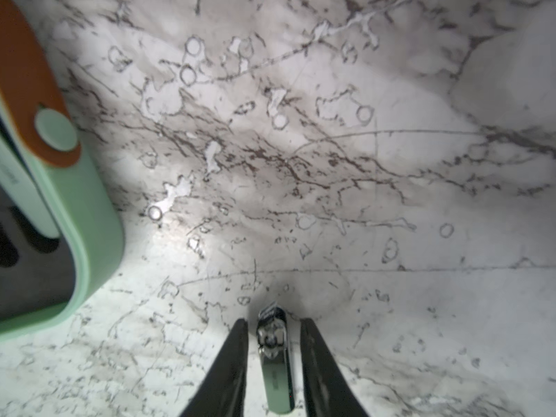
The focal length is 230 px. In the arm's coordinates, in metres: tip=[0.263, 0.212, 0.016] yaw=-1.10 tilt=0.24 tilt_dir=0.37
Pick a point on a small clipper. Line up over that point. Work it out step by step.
Small clipper: pixel (270, 332)
Going straight down, the gripper lands at: (277, 336)
Offset right in the image ≈ -0.003 m
Offset up in the image ≈ 0.003 m
Image right, in the arm's axes = (cos(yaw), sin(yaw)) = (cos(-1.10), sin(-1.10)) = (0.454, -0.891)
Image up, in the arm's axes = (-sin(yaw), cos(yaw)) = (0.891, 0.454)
Move = offset right × image right + offset up × image up = -0.003 × (0.454, -0.891) + 0.003 × (0.891, 0.454) = (0.001, 0.004) m
Goal = tip + move = (0.263, 0.212) + (0.001, 0.004) = (0.264, 0.216) m
Length of the move = √(0.001² + 0.004²) = 0.004 m
Lined up to begin with (within 0.02 m)? 0.004 < 0.02, so yes
